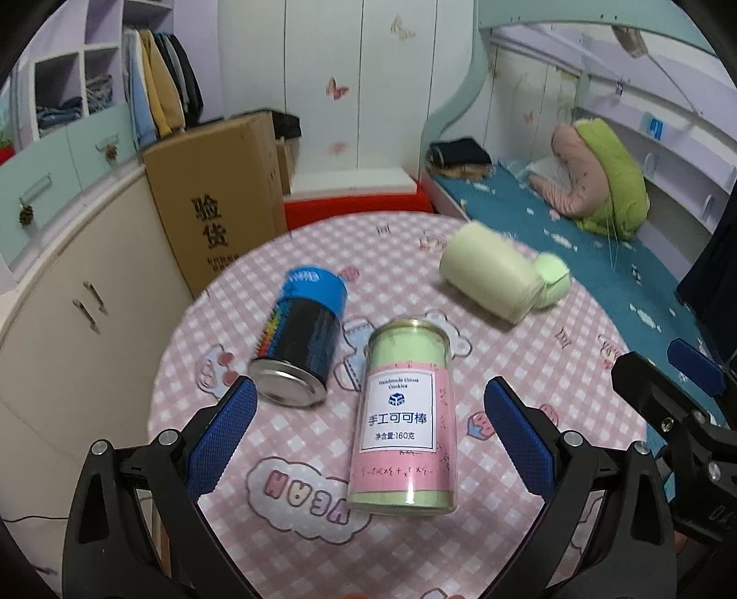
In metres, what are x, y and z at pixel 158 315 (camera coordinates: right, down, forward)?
(-0.789, 0.060, 0.862)

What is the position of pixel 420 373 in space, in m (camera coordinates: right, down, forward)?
(0.034, 0.048, 0.178)

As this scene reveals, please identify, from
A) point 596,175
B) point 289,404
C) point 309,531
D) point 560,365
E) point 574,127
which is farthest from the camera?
point 574,127

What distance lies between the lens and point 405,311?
1.023 ft

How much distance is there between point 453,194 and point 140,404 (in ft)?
5.10

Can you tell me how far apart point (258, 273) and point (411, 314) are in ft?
0.68

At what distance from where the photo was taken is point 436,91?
127.7 cm

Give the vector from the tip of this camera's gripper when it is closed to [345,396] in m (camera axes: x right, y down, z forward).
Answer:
(-0.020, 0.049, 0.107)

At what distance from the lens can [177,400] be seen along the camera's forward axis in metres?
0.22

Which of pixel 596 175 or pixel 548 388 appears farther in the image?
pixel 596 175

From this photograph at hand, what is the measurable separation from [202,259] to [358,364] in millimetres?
1031

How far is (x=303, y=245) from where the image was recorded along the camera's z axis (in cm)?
40.7

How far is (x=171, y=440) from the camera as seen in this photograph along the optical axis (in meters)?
0.06

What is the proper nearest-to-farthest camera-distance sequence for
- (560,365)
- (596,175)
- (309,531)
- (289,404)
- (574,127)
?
(309,531) → (289,404) → (560,365) → (596,175) → (574,127)

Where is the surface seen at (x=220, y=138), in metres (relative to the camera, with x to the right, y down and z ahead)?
(-0.462, -0.506, 0.703)

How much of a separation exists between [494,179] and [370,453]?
1.68 m

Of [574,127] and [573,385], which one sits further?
[574,127]

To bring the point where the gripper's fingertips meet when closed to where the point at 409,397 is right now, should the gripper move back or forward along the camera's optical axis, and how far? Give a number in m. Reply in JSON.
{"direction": "forward", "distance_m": 0.034}

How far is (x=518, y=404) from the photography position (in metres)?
0.09

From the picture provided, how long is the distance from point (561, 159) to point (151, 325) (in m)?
2.06

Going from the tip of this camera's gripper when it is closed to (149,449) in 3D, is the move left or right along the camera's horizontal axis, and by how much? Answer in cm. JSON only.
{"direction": "left", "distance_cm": 6.2}

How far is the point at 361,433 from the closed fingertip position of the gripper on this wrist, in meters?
0.06

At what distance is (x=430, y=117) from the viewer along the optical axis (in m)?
1.38

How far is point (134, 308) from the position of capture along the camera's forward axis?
0.71m

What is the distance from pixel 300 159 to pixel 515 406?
1687 millimetres

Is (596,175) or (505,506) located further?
(596,175)

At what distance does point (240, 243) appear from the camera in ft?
3.28
